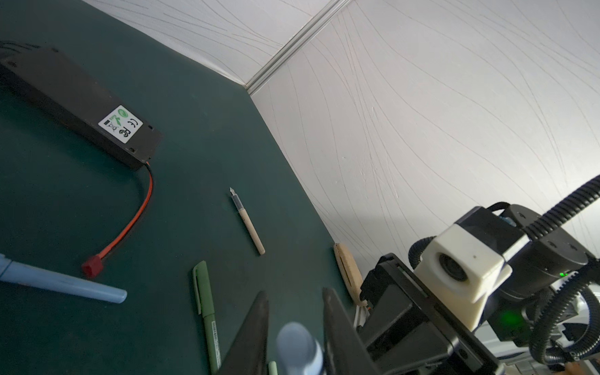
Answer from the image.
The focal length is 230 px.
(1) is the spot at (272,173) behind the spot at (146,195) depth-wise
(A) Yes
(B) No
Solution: A
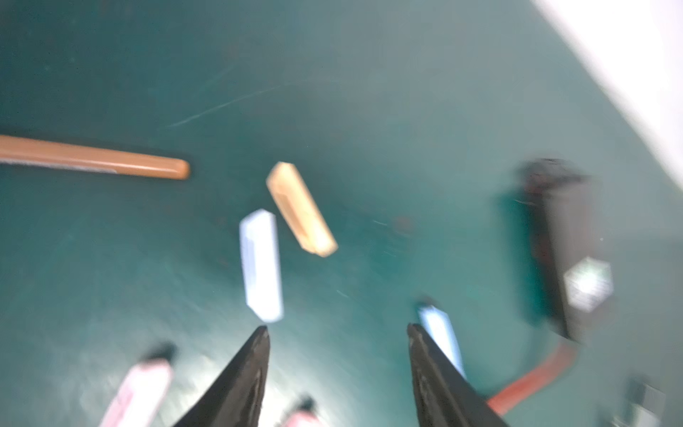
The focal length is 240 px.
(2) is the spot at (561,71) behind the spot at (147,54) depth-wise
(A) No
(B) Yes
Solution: B
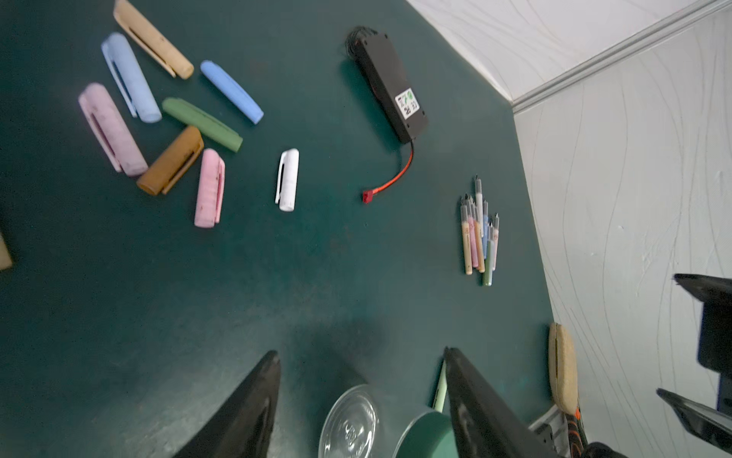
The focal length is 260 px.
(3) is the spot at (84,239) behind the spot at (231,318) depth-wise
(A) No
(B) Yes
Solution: A
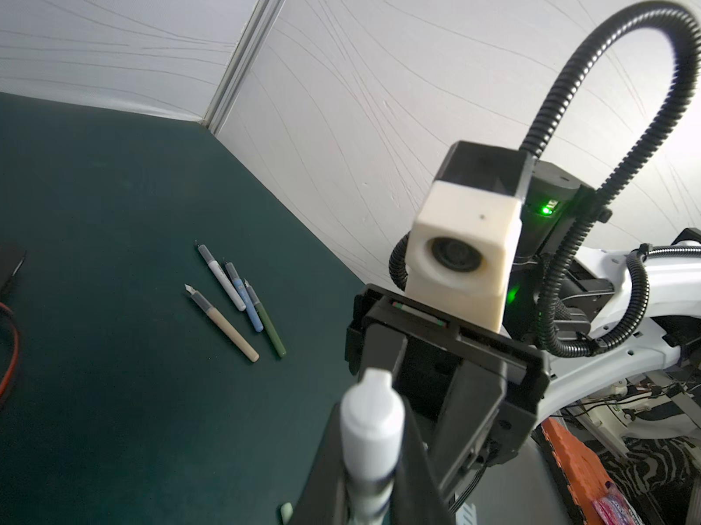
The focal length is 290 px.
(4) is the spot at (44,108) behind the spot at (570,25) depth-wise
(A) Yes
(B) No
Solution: B
